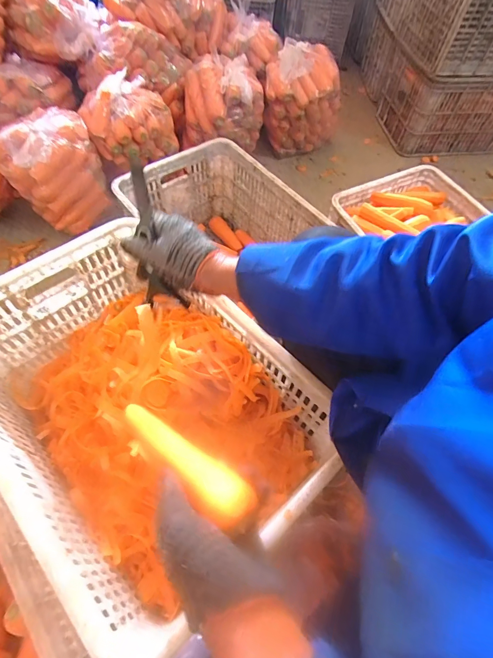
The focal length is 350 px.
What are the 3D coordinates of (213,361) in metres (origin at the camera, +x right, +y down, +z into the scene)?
(-0.058, 0.056, 0.615)

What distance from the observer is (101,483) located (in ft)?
2.06

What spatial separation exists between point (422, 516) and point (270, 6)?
222.6 cm

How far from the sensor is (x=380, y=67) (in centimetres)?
167.4

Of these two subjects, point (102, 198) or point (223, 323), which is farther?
point (102, 198)

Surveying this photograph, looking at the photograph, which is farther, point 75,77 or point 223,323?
point 75,77

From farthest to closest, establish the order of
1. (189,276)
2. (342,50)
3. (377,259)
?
(342,50)
(189,276)
(377,259)

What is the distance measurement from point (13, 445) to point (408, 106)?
1.70 metres

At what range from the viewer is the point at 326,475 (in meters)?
0.48

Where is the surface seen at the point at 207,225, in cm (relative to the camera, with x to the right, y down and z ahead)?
(-12.4, -32.8, 112.8)

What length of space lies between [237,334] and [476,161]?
1.43 meters

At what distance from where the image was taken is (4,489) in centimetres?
45.6

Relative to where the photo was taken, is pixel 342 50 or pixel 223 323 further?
pixel 342 50

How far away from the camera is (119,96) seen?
1017mm

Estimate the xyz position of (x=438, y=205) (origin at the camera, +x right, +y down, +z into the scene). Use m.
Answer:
(0.508, -0.328, 0.940)

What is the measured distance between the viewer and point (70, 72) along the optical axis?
116.3 cm

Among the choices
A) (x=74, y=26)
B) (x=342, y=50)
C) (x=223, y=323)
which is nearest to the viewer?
(x=223, y=323)

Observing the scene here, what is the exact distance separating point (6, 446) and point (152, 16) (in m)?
1.38

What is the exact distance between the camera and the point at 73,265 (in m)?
0.70

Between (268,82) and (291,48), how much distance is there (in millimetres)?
168

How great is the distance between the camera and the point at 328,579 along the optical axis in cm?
63.0

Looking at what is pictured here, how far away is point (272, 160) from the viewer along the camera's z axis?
1.32 m

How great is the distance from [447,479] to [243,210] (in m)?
0.96
